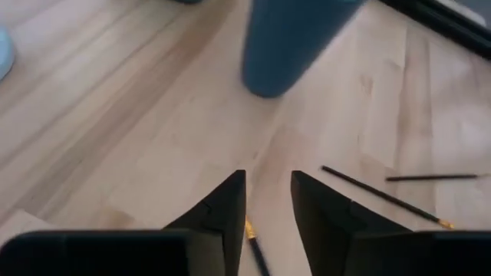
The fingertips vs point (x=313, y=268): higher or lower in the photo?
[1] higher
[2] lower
1
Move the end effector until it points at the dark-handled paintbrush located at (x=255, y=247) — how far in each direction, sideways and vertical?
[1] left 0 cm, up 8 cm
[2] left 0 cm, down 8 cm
2
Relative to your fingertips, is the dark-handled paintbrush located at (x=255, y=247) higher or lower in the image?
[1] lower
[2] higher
1
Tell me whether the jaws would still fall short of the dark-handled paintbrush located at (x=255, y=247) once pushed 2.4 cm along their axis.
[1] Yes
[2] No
1
